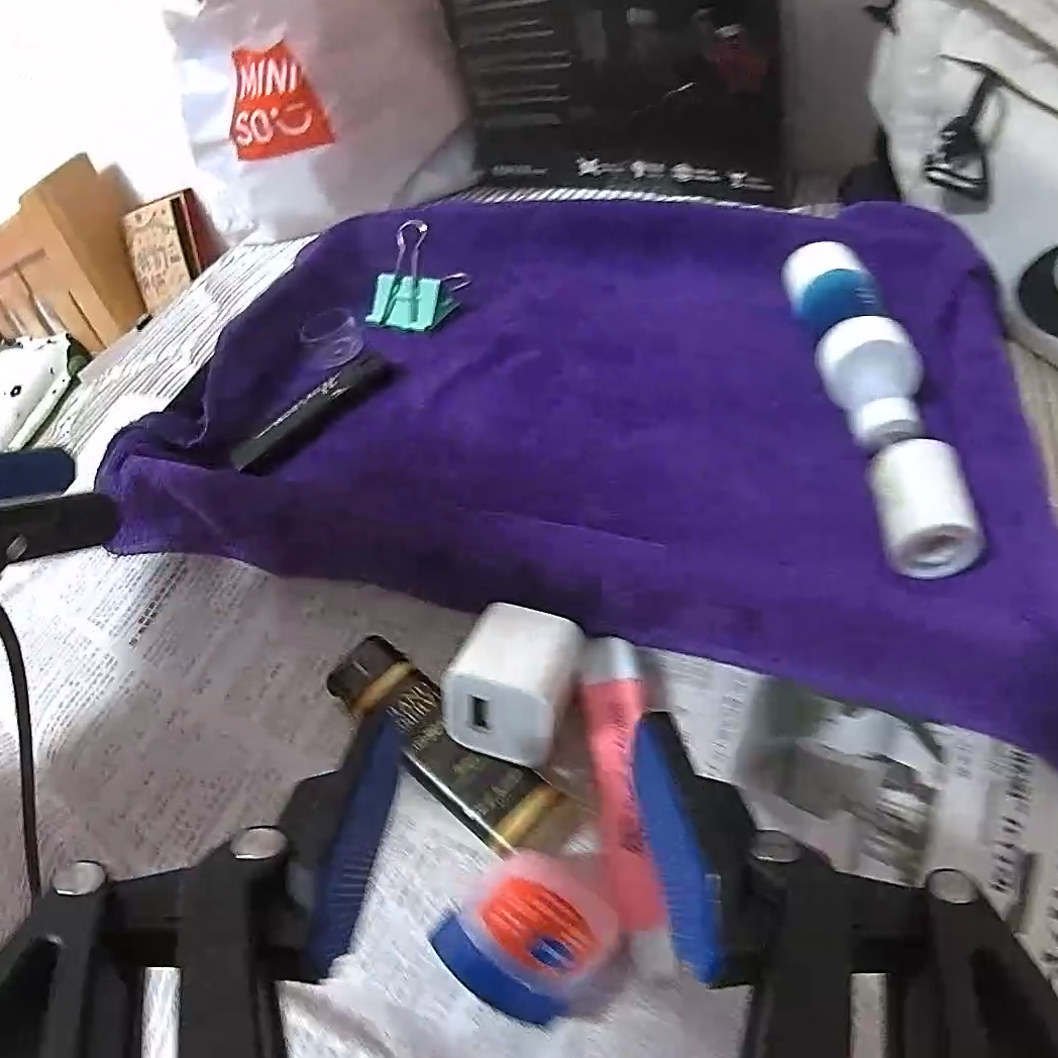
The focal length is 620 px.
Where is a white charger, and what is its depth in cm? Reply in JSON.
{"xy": [510, 689], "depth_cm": 13.8}
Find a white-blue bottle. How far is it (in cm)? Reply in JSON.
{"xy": [873, 365], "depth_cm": 17.8}
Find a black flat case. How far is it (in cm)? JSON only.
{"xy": [313, 412], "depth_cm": 24.4}
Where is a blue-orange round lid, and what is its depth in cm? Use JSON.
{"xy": [529, 937], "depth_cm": 11.5}
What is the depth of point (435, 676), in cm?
18.1
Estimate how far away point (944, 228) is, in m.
0.199
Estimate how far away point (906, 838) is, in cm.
12.5
